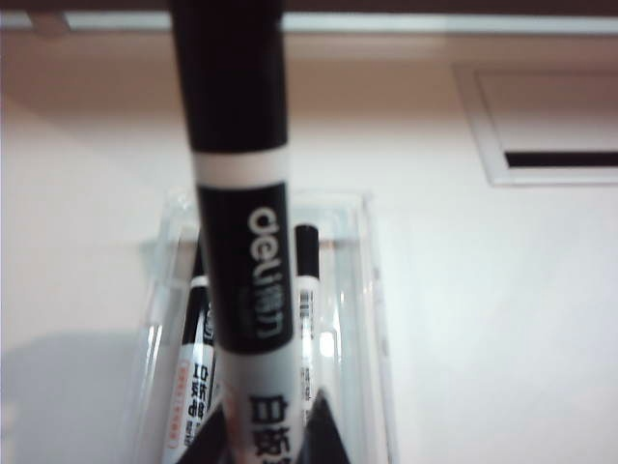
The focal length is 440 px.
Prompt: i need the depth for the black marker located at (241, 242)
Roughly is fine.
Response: Roughly 6 cm.

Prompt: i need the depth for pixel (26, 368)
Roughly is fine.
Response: Roughly 20 cm.

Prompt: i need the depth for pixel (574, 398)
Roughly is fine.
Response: Roughly 20 cm.

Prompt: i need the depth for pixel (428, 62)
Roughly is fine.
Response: Roughly 33 cm.

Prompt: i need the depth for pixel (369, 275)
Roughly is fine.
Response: Roughly 23 cm.

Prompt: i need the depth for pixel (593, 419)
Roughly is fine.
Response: Roughly 19 cm.

